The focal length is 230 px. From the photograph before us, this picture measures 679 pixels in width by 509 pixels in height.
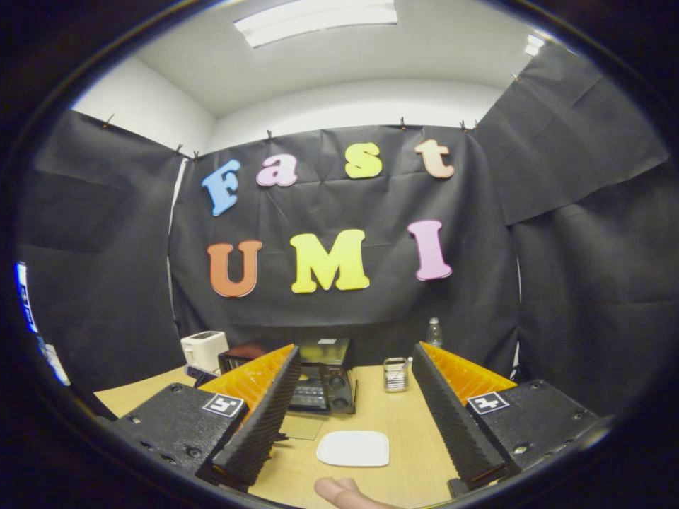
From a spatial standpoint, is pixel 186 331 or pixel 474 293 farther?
pixel 186 331

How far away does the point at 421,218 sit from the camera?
99.8 cm

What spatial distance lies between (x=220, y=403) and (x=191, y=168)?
164.4 centimetres

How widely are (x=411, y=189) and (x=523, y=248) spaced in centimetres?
63.5

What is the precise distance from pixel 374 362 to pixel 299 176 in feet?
3.56

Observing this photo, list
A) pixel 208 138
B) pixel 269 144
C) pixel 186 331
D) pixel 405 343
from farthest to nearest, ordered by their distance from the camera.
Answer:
1. pixel 208 138
2. pixel 269 144
3. pixel 186 331
4. pixel 405 343

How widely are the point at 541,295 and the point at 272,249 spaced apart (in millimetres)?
1241

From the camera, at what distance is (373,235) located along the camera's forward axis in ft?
3.35

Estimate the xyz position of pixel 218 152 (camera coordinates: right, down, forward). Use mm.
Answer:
(-812, -771, 1202)

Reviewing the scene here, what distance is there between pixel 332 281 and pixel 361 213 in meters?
0.38

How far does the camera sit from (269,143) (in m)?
1.20

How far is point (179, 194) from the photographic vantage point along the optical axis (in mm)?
1130

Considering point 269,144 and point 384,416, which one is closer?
point 384,416

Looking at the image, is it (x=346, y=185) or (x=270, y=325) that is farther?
(x=346, y=185)

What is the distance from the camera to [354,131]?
1.14 meters

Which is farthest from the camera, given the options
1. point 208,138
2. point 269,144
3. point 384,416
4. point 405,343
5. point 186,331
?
point 208,138

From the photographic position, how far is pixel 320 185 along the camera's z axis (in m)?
1.10

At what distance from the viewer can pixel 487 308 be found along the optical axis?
830 millimetres

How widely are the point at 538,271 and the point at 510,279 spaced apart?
168 mm

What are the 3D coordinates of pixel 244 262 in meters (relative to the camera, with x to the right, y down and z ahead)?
(-0.462, 0.042, 1.031)

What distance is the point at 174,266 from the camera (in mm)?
1036

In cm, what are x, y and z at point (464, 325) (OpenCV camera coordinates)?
(54.5, 35.4, 84.0)

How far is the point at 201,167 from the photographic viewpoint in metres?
1.19
